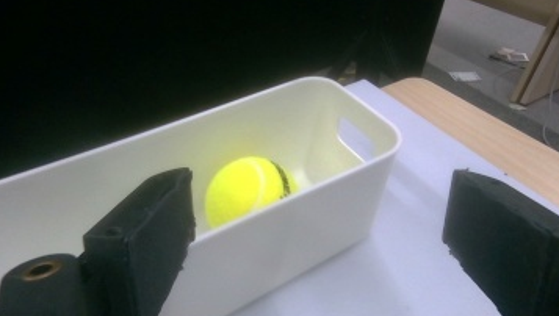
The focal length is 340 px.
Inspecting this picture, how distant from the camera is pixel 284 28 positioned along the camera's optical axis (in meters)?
1.06

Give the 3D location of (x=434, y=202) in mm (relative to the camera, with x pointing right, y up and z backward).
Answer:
(133, -38, -286)

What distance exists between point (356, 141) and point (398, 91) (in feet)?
0.51

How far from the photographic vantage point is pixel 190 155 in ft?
0.78

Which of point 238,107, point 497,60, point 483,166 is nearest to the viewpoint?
point 238,107

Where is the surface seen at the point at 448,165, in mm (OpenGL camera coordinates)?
(162, -7, -321)

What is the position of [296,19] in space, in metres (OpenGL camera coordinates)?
(0.054, 0.428, -1.056)

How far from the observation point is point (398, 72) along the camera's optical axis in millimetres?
1366

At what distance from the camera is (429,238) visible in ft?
0.85

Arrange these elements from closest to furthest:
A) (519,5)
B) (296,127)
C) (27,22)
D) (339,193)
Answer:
(339,193)
(296,127)
(27,22)
(519,5)

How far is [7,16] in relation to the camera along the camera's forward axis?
737mm

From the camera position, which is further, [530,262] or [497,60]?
[497,60]

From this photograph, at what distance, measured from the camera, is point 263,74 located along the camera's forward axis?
1148 mm

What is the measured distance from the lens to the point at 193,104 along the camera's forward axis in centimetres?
109.2

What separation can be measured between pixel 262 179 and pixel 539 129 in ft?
5.21

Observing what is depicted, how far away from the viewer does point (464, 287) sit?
23.0cm

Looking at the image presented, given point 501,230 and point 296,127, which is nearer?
point 501,230

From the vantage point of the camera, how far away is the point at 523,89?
56.91 inches

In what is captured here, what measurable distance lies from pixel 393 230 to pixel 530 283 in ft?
0.67

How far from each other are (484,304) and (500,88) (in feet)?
5.60

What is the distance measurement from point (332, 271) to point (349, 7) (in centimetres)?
110.2

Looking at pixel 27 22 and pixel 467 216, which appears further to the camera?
pixel 27 22

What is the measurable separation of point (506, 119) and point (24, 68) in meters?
1.69
